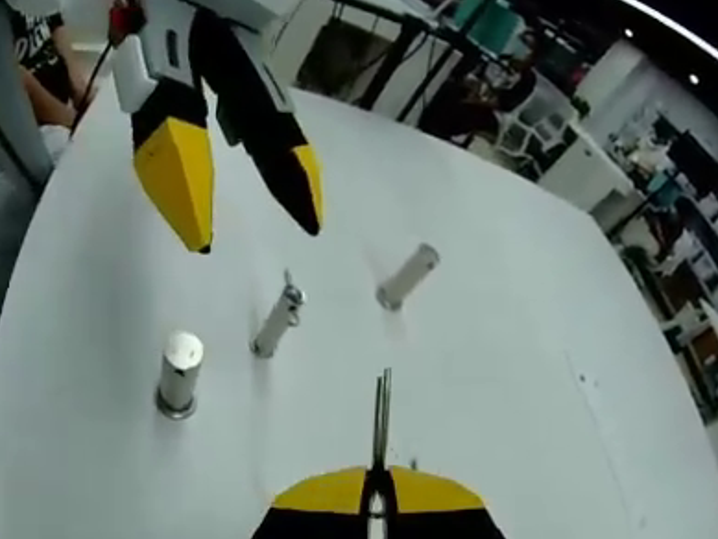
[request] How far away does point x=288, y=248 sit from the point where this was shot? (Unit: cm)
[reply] 32.9 cm
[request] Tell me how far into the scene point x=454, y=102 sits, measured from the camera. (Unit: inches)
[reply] 86.5 in
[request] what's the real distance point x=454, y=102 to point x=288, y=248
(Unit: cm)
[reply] 221.4 cm
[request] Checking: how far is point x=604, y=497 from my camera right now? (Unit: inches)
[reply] 12.5 in
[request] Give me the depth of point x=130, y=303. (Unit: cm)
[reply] 22.6 cm
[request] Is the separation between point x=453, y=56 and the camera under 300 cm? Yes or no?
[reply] yes
